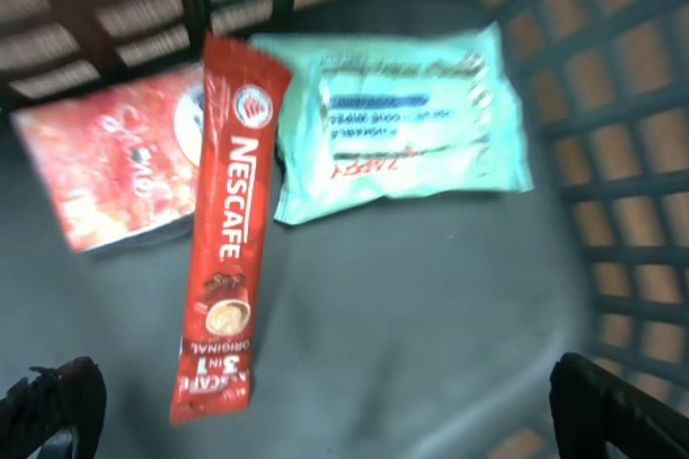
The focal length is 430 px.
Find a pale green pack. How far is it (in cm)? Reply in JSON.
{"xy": [403, 127], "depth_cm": 18.6}
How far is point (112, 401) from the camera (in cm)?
8.7
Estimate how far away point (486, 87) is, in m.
0.20
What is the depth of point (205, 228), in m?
0.16
